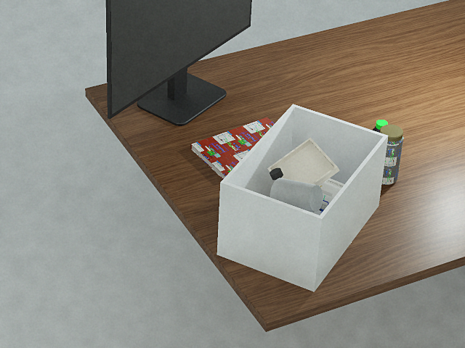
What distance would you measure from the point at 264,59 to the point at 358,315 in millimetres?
877

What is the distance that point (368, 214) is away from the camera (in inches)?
135.34

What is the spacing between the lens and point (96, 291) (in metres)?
4.346

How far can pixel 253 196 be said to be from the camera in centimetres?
316.5

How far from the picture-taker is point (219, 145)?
365.5 centimetres

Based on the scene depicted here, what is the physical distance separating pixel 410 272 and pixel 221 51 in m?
2.371

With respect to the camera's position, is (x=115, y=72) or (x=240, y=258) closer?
(x=240, y=258)

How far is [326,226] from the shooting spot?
10.341 feet

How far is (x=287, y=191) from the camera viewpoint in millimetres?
3162

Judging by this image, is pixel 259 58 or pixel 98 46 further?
pixel 98 46

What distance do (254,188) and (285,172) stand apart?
92mm

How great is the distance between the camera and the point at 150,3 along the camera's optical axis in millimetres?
3526

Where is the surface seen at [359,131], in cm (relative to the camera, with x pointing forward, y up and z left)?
(339.7, 10.5, -31.2)

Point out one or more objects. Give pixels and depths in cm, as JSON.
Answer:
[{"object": "cup", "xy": [297, 194], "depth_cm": 314.8}, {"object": "tray", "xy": [306, 164], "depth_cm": 332.4}]

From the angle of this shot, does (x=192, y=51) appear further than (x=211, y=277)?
No

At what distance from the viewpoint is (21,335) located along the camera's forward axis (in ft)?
13.691

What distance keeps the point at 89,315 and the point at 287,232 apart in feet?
4.129

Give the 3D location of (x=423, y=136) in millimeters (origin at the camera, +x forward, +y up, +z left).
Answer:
(3758, 102, -519)
